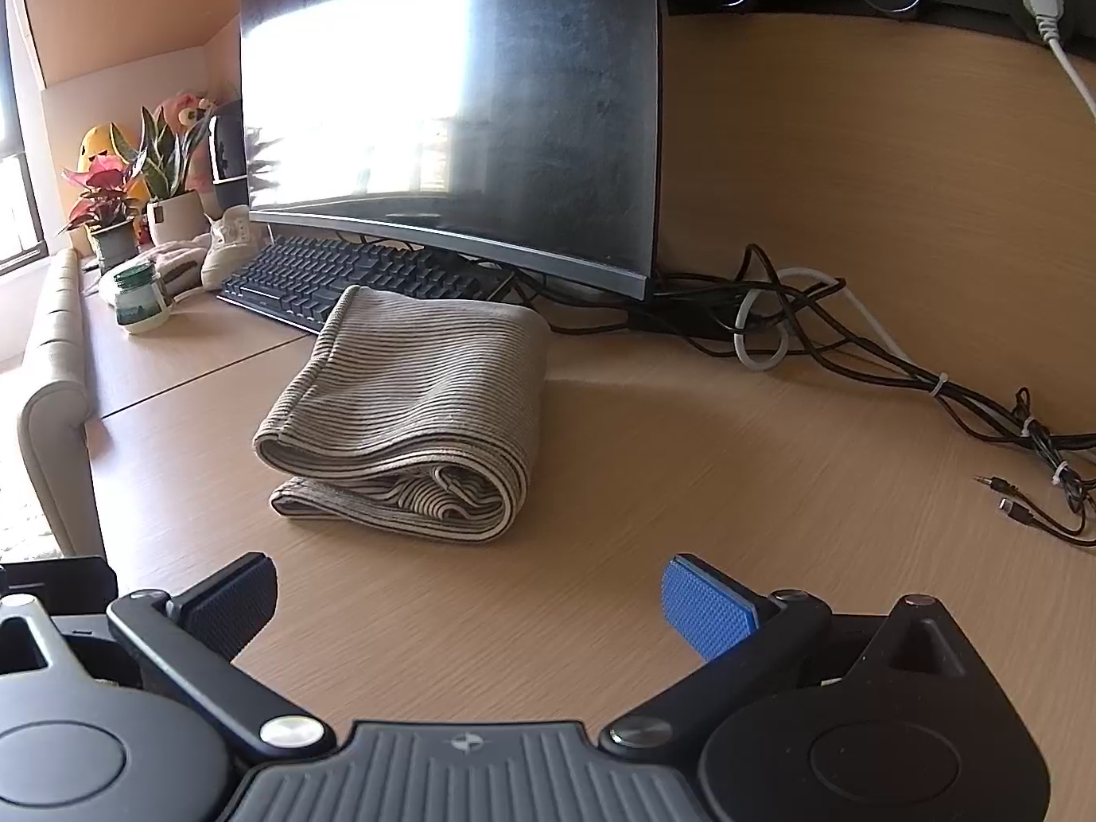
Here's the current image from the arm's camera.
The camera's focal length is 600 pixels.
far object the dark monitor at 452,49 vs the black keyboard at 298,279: The black keyboard
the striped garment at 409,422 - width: 5.9 inches
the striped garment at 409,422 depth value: 12.1 inches
